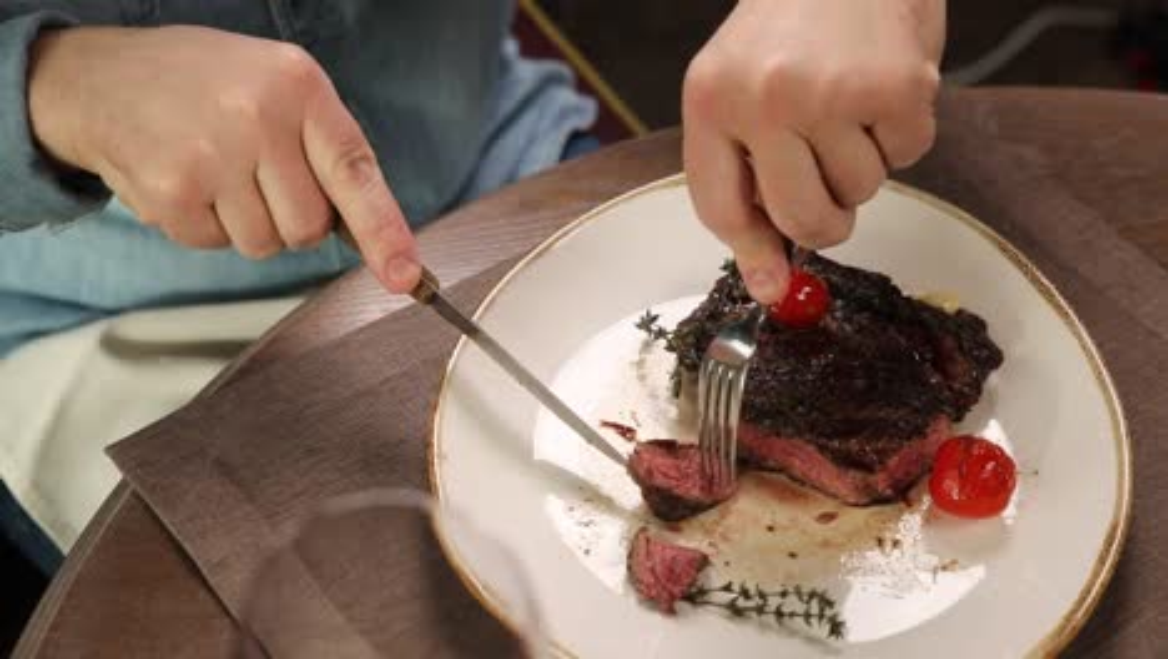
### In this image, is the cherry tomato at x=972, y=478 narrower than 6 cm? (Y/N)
Y

